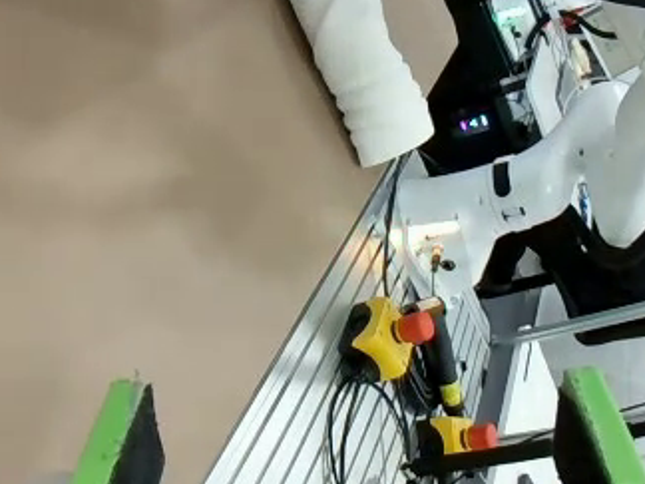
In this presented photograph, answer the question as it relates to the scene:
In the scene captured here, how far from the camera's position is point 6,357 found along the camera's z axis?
0.334m

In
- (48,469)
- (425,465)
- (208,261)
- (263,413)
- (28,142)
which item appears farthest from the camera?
(425,465)

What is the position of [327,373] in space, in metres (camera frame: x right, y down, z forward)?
(0.005, 0.154, 0.834)

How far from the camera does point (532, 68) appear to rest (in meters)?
2.120

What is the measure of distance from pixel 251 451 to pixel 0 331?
39.6 cm

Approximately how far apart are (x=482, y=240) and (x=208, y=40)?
0.653m

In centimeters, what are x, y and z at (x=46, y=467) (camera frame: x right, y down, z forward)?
(-14.0, 11.5, 33.7)

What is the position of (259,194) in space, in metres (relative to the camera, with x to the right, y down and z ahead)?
(-0.048, -0.037, 0.555)

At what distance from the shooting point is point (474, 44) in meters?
1.986

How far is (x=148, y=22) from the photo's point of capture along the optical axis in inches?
19.02

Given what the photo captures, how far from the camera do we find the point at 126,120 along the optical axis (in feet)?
1.462

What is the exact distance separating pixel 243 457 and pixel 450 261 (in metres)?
0.542

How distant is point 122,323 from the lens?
406mm

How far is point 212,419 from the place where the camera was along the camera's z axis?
0.451 m

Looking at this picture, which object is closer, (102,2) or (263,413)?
(102,2)

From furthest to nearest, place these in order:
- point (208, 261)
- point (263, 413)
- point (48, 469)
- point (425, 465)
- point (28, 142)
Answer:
point (425, 465), point (263, 413), point (208, 261), point (28, 142), point (48, 469)

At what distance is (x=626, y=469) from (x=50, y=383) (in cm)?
31.3

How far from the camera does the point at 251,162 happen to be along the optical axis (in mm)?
554

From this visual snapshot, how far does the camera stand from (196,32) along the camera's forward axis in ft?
1.737

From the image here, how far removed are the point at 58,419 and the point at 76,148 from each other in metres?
0.156

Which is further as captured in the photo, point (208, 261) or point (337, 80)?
point (337, 80)

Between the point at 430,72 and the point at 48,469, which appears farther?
the point at 430,72
